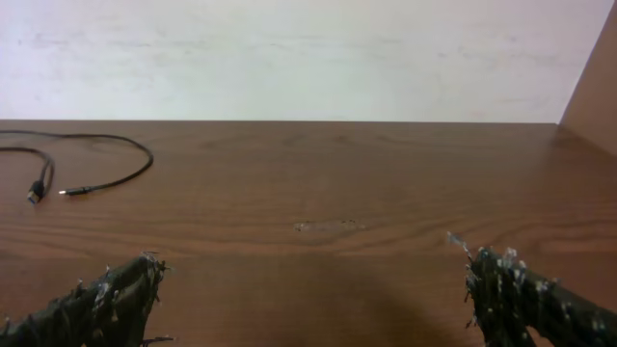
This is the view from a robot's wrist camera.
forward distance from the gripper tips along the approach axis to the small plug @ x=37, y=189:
10.7 inches
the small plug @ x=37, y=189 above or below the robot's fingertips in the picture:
above
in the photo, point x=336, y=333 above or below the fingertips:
below
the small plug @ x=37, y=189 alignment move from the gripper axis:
13.4 inches to the left / 4.3 inches down
